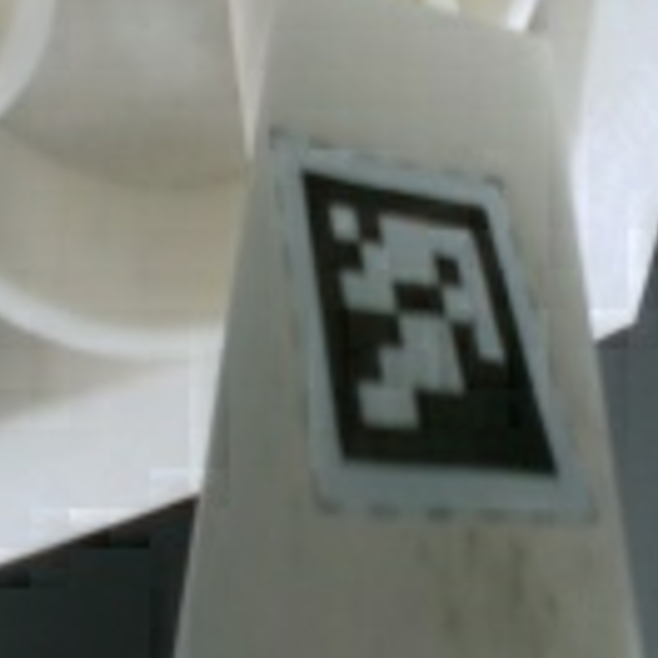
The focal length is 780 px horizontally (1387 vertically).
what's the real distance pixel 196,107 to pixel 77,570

around 9.0 centimetres

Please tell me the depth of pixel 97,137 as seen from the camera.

around 12.8 centimetres

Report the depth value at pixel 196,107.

around 12.9 centimetres

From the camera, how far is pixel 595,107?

around 12.2 centimetres

